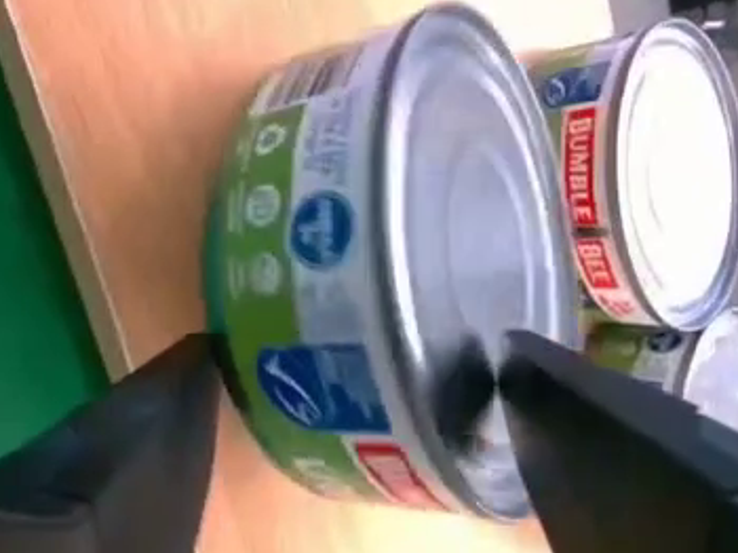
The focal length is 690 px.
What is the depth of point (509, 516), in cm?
10.1
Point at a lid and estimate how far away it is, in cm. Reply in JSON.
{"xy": [475, 243], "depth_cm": 11.0}
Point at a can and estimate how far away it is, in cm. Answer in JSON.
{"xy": [386, 252], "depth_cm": 9.1}
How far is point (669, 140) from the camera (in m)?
0.177
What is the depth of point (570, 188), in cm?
16.9
